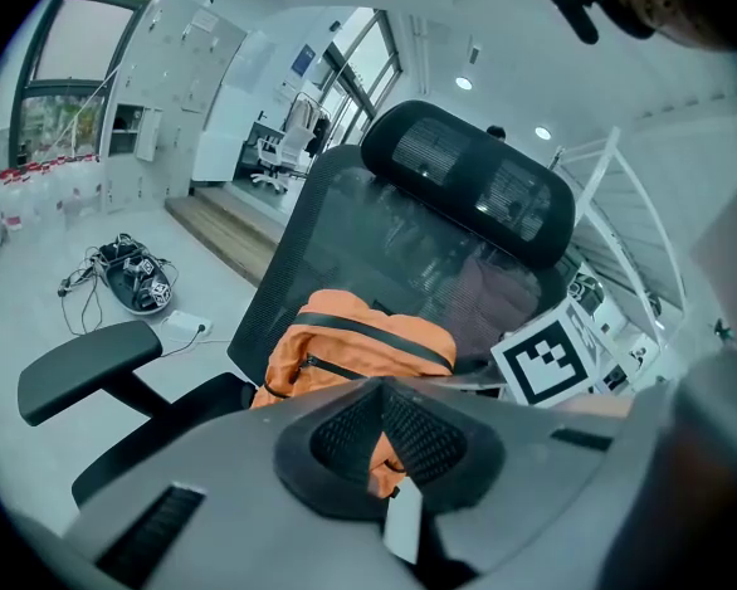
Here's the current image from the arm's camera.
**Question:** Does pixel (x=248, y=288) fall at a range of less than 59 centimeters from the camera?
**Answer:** No.

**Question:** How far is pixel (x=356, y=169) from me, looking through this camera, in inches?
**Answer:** 11.8 inches.

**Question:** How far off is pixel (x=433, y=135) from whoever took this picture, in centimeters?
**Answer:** 23.5 centimeters.

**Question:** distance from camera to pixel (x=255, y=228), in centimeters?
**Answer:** 152.0 centimeters.

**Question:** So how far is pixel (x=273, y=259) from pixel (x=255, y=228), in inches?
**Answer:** 61.3 inches.

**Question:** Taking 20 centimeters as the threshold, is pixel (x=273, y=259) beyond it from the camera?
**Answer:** Yes.

